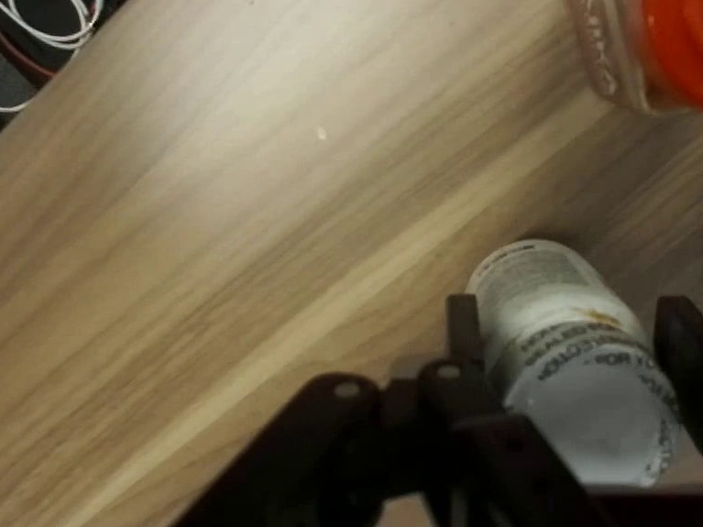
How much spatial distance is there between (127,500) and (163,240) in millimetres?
118

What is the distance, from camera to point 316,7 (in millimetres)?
221

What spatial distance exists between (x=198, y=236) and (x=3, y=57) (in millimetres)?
1358

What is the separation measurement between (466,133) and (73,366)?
0.18 meters

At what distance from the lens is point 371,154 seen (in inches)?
9.15

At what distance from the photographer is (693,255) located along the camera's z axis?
0.722ft

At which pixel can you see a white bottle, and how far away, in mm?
(596,411), 134 mm

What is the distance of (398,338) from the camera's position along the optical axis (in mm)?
253

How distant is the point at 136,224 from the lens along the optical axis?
10.20 inches

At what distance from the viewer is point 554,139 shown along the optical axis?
21.8 centimetres

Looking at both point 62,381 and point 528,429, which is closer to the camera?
point 528,429

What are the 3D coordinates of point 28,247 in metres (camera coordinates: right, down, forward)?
(-0.119, -0.006, 0.271)

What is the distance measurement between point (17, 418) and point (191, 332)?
0.09 meters

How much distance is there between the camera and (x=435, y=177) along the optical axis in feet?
0.76

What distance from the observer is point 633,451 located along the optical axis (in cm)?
13.5

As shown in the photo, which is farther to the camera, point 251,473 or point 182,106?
point 182,106

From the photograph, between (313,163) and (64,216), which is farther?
(64,216)

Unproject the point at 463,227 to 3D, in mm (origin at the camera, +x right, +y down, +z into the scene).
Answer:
(40, -13, 234)
